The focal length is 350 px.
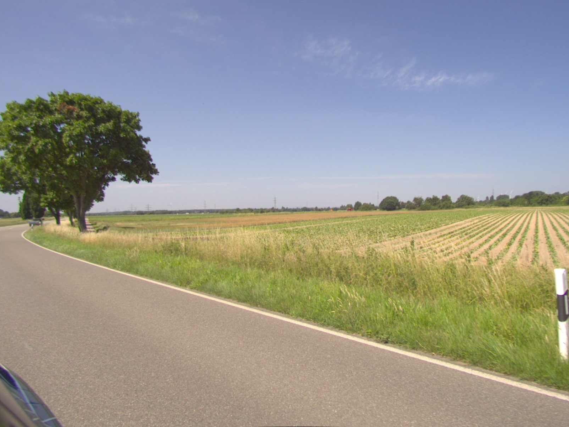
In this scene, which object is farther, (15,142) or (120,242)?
(15,142)

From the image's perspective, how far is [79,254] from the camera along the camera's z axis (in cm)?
1452

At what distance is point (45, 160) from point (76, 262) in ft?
64.7

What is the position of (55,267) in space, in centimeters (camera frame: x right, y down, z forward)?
(-721, 166, 1157)

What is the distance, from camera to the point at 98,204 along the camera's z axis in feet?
103

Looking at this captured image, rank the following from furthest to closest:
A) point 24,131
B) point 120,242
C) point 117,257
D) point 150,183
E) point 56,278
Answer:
1. point 150,183
2. point 24,131
3. point 120,242
4. point 117,257
5. point 56,278

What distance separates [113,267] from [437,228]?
39172 mm

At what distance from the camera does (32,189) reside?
46.8 m

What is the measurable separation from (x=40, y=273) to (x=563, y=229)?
4393cm

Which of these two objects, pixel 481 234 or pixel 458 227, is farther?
pixel 458 227

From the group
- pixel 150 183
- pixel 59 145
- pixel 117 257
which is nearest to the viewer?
pixel 117 257

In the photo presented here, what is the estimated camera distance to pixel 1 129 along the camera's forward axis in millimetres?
23625

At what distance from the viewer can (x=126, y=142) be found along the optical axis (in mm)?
26650

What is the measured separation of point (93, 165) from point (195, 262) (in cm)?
2070

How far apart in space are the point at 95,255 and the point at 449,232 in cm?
3387

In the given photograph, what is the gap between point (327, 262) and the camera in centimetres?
786

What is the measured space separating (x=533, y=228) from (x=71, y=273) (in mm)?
42875

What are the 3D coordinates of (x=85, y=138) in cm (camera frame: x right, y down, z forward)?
(-1571, -580, 2891)

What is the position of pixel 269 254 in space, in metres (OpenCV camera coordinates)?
(-0.37, 1.03, 9.12)

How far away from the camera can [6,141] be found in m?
24.4

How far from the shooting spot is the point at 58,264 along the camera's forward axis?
1214 centimetres

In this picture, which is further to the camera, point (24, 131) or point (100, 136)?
point (100, 136)

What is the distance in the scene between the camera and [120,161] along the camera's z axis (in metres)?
25.5
